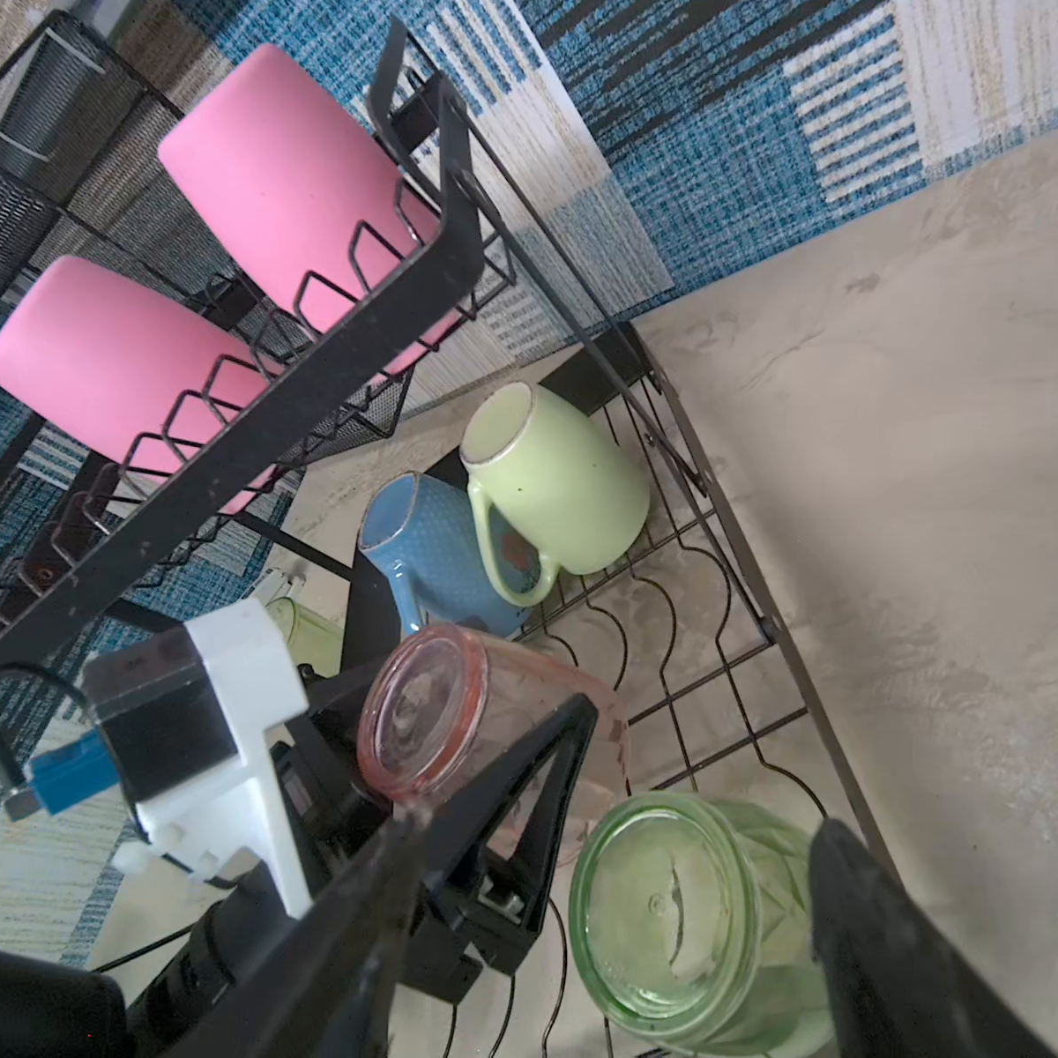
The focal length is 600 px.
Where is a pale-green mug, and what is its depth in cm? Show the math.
Position in the image: (543, 460)
Edge pixels: (496, 391), (591, 572)
Size in the image = sqrt((591 - 496)^2 + (572 - 391)^2) = 204 px
Physical size ≈ 12.1 cm
Depth = focal length * physical size / size in the image = 600 * 12.1 / 204 = 35.6 cm
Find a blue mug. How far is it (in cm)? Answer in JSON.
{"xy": [420, 545], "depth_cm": 35.3}
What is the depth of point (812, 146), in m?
0.444
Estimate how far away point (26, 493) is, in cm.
65.2
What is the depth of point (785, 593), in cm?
33.5
